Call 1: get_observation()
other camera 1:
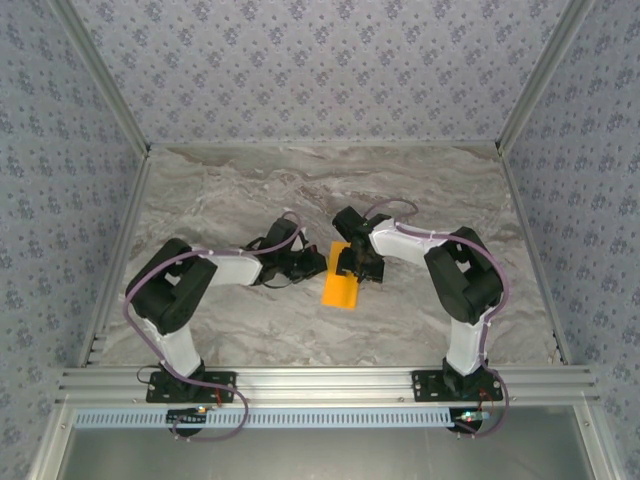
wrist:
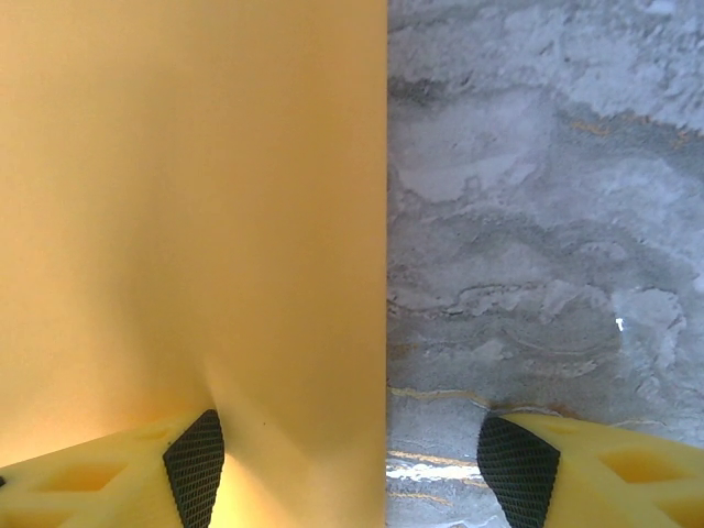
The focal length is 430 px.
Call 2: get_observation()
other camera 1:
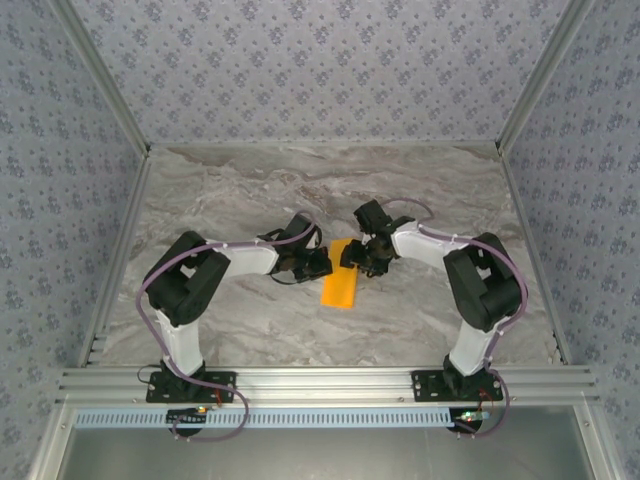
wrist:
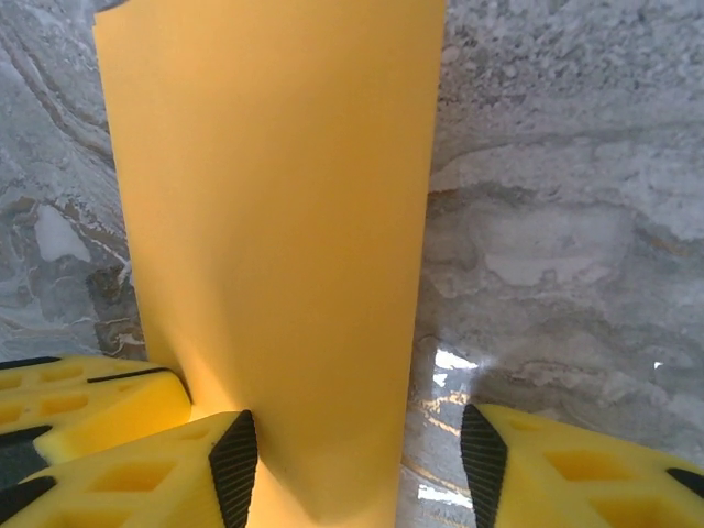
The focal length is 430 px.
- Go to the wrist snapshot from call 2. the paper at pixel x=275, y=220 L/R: left
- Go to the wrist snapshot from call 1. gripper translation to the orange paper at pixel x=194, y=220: left: 2.8cm, up: 4.7cm, forward: 0.1cm
